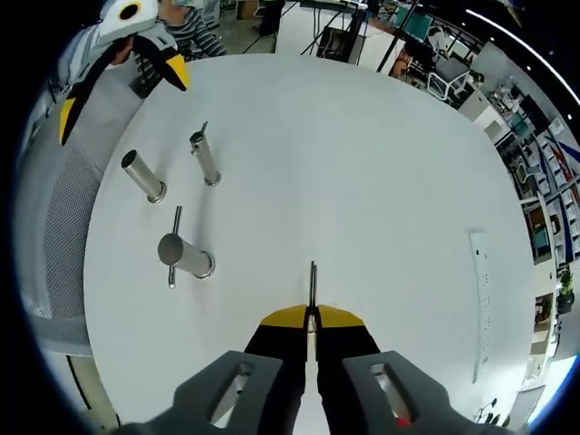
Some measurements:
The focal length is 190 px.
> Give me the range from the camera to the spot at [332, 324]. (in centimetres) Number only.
8.3
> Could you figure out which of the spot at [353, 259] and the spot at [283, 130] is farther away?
spot at [283, 130]
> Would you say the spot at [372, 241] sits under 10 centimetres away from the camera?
no
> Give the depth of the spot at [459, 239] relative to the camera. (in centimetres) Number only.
21.7
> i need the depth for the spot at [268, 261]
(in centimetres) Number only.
16.5
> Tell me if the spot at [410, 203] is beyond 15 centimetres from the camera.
yes
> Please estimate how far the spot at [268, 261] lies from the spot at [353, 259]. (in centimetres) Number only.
8.1
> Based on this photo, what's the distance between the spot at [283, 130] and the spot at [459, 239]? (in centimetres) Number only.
29.5
